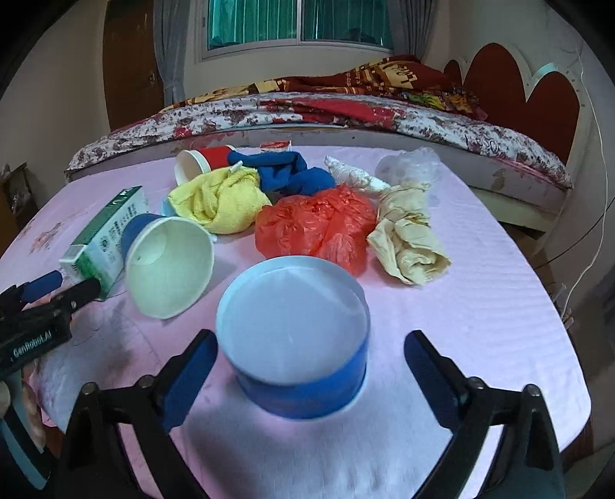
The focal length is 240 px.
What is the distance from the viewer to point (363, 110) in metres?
0.453

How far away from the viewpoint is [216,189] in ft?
0.655

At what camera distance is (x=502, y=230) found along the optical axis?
0.768 ft

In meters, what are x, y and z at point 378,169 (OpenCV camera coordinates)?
(0.089, -0.122, 0.278)

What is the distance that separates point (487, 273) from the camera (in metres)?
0.179

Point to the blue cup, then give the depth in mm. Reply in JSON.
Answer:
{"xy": [296, 338], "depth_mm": 90}

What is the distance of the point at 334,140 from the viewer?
0.475 m

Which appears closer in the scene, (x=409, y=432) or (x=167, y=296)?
(x=409, y=432)

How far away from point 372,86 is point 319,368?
144.9 cm

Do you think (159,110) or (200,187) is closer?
(200,187)

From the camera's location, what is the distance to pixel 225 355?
85mm

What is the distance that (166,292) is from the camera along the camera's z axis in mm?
164

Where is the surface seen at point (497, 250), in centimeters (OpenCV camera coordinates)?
(21.0, -1.6, 20.3)

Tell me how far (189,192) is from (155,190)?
0.673 ft

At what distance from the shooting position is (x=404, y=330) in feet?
0.479

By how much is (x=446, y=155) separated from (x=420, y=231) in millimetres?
455

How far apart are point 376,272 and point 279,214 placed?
8.8cm
